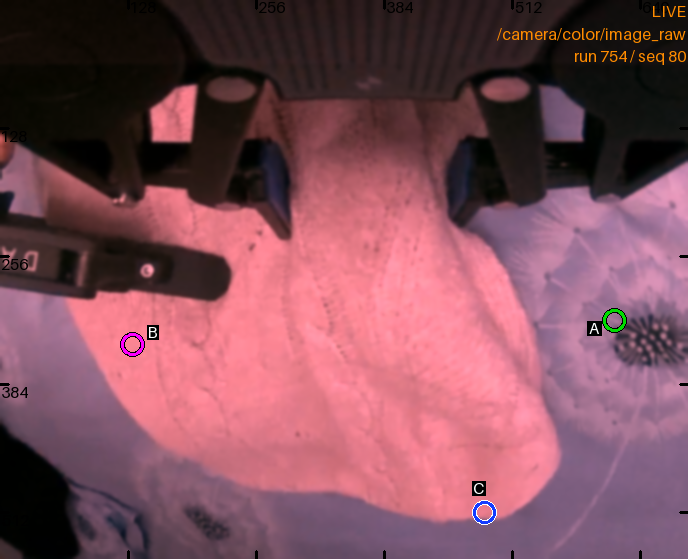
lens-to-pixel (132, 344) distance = 0.181 m
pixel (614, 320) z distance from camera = 0.173 m
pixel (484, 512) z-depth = 0.166 m
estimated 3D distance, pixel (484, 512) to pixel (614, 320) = 0.097 m
